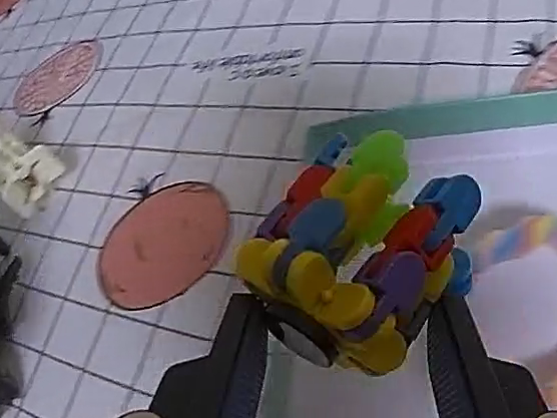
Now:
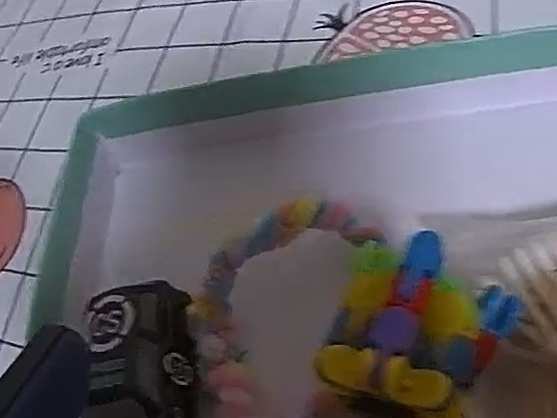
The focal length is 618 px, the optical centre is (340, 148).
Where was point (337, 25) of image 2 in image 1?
[532, 52]
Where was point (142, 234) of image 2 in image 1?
hidden
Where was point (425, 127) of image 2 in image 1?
out of view
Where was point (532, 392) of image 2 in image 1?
out of view
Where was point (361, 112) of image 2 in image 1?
out of view
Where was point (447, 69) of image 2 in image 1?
out of view
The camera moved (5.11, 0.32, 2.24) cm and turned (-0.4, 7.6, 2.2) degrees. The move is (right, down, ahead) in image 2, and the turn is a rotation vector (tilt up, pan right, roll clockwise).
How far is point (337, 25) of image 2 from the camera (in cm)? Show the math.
Same point in image 1: (532, 52)
Lens distortion: too large to triangulate
Depth by eye ≈ 25.6 cm
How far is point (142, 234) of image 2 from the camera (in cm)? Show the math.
Same point in image 1: hidden, so can't triangulate
Depth by eye ≈ 21.1 cm
